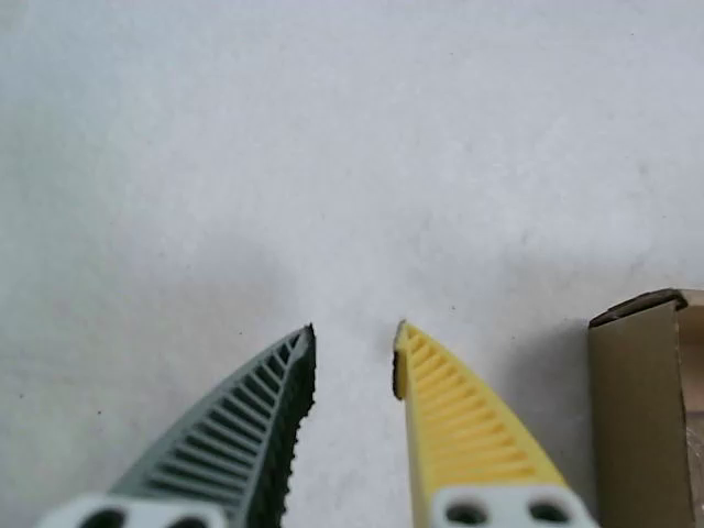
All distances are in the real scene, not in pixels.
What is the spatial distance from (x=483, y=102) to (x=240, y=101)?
4.26 inches

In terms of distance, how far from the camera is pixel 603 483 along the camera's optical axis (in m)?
0.177

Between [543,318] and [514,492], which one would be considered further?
[543,318]

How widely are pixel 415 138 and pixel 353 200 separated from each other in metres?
0.041

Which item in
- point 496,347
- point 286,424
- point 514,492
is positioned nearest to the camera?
point 514,492

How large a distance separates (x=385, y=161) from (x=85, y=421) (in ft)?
0.499

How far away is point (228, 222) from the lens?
200 mm

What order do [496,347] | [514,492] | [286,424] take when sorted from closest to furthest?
[514,492] < [286,424] < [496,347]

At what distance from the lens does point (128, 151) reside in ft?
0.676

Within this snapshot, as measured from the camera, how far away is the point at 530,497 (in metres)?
0.082

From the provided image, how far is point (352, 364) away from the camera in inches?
7.39

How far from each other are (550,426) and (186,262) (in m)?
0.152

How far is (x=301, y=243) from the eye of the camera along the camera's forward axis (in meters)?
0.200

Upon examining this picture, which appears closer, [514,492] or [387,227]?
[514,492]

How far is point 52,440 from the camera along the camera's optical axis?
0.173 m

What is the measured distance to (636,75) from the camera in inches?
9.21

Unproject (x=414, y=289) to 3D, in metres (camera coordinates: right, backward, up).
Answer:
(0.024, -0.198, -0.010)

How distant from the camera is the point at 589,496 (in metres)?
0.180

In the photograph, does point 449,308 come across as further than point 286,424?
Yes

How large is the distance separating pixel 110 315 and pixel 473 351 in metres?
0.138

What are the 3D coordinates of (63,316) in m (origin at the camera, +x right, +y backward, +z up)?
(-0.108, -0.186, -0.019)

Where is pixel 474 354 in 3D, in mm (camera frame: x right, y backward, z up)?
(47, -192, -35)

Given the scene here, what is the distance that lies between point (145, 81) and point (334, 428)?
16.6 centimetres
